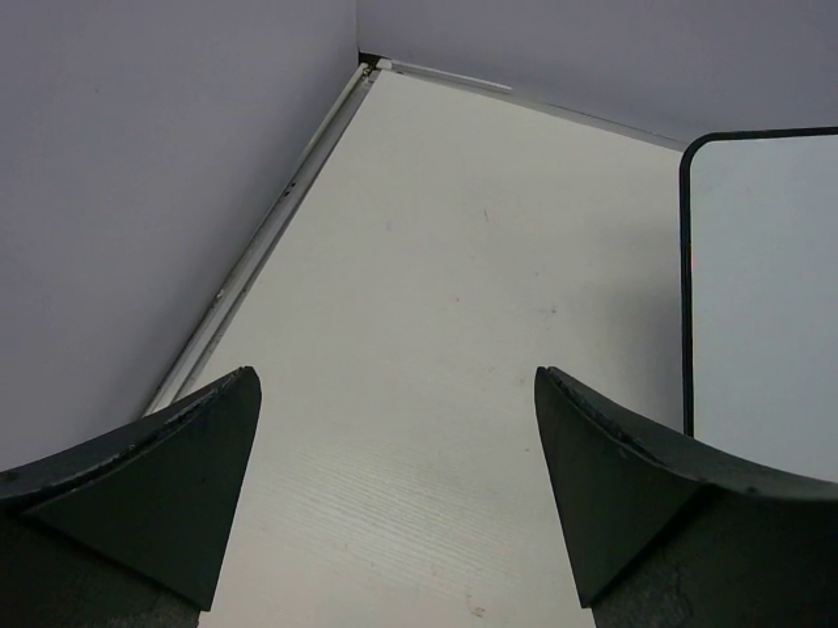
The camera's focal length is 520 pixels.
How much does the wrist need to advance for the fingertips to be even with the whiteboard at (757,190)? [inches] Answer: 8.9 in ahead.
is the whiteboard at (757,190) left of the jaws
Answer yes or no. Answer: No.
